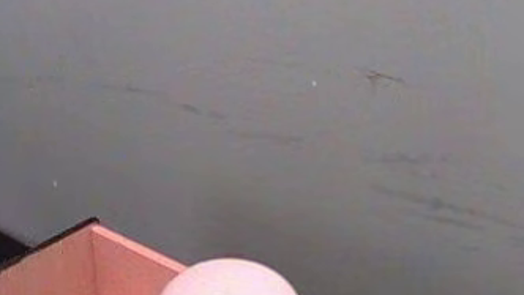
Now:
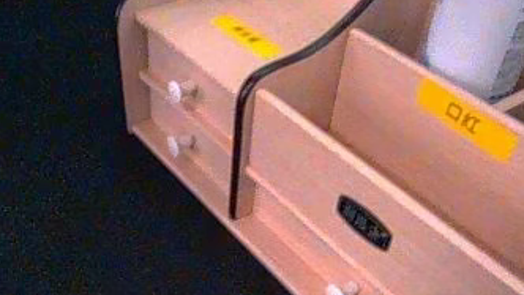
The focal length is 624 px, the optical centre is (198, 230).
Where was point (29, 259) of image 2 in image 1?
out of view
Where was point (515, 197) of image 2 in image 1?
out of view
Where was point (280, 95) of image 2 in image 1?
out of view
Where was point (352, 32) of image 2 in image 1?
out of view
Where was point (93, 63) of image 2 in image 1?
out of view
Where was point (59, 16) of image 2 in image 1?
out of view
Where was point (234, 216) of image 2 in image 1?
out of view
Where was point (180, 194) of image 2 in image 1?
out of view
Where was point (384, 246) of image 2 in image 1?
out of view
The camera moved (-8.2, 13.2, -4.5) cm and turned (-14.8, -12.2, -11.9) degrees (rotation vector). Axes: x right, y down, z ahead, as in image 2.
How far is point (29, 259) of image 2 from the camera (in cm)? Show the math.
Same point in image 1: out of view, so can't triangulate
Depth ~ 33.2 cm
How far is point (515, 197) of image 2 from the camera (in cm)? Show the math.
Same point in image 1: out of view, so can't triangulate
Depth ~ 25.9 cm
